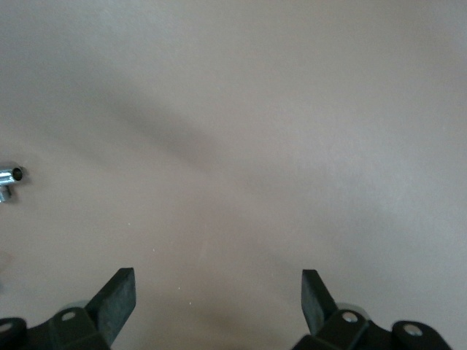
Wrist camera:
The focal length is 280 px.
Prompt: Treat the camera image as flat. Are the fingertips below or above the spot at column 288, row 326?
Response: above

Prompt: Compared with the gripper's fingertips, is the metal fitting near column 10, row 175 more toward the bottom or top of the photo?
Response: top

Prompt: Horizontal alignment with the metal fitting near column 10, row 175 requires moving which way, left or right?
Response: left

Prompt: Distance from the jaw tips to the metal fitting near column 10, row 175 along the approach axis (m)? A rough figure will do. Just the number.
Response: 0.13

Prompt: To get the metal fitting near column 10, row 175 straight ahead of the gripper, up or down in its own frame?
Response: up

